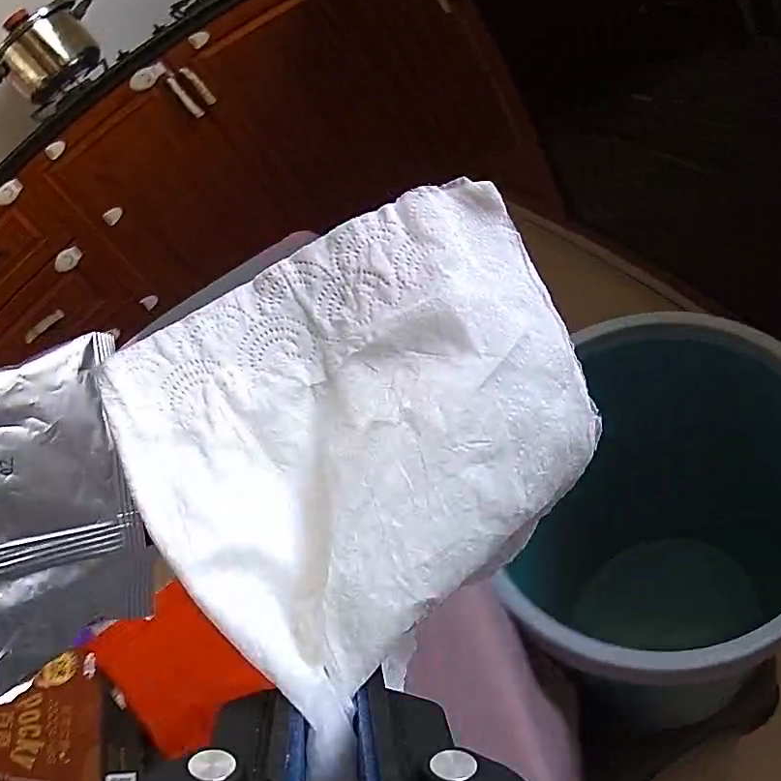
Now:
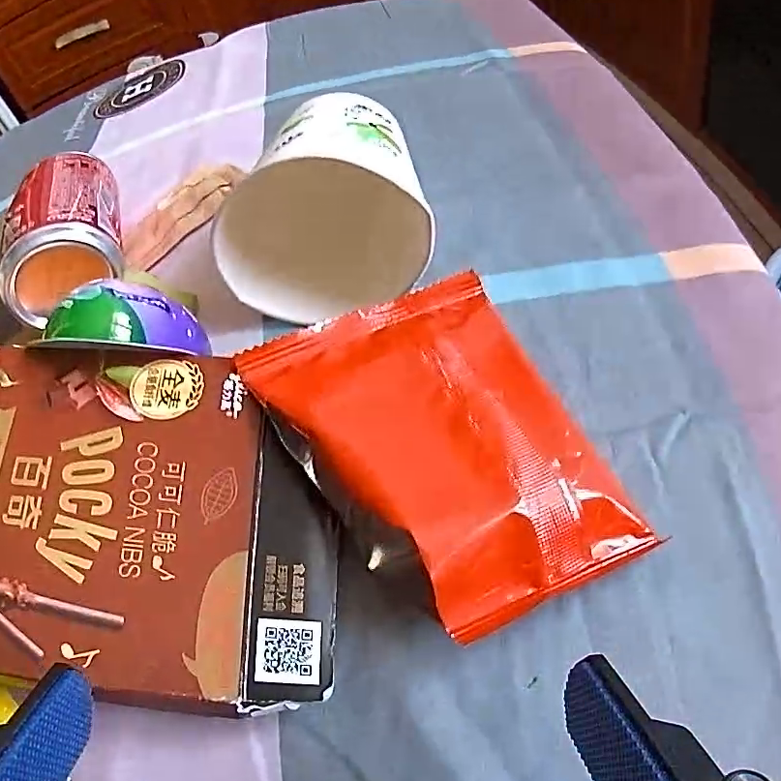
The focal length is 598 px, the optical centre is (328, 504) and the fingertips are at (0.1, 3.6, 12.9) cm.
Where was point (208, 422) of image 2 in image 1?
[79, 681]
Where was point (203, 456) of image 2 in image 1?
[78, 699]
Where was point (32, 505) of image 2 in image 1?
[6, 735]
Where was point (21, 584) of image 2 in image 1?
[6, 773]
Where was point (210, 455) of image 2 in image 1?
[81, 698]
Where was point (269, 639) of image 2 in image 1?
out of view
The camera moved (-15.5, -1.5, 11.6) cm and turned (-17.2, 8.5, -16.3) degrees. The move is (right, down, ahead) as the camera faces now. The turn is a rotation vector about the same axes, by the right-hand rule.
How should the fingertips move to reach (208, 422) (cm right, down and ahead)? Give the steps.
In image 1: (79, 681)
Lens distortion: too large to triangulate
Depth by eye ≈ 16.6 cm
Right of the camera = (x − centre x) × depth ÷ focal length = (208 − 328) × 16.6 ÷ 598 = -3.3 cm
Down from the camera = (y − centre y) × depth ÷ focal length = (422 − 504) × 16.6 ÷ 598 = -2.3 cm
Offset = (right, down, depth) − fingertips = (-3.3, -2.3, 16.6) − (0.1, 3.6, 12.9) = (-3.4, -5.9, 3.7) cm
If I closed now, would that point be between the fingertips? no
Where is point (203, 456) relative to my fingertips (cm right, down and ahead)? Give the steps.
In image 1: (78, 699)
Lens distortion: too large to triangulate
Depth by eye ≈ 16.2 cm
Right of the camera = (x − centre x) × depth ÷ focal length = (203 − 328) × 16.2 ÷ 598 = -3.4 cm
Down from the camera = (y − centre y) × depth ÷ focal length = (456 − 504) × 16.2 ÷ 598 = -1.3 cm
Offset = (right, down, depth) − fingertips = (-3.4, -1.3, 16.2) − (0.1, 3.6, 12.9) = (-3.5, -4.9, 3.3) cm
If I closed now, would that point be between the fingertips? no
